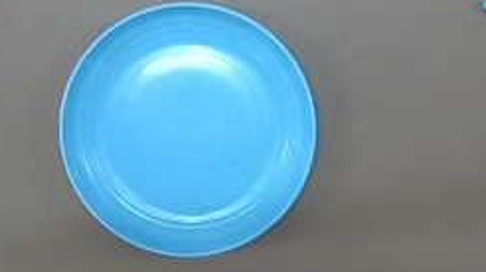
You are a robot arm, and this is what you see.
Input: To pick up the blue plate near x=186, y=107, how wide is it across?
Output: 19.7cm.
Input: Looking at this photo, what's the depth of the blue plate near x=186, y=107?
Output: 60.6cm.
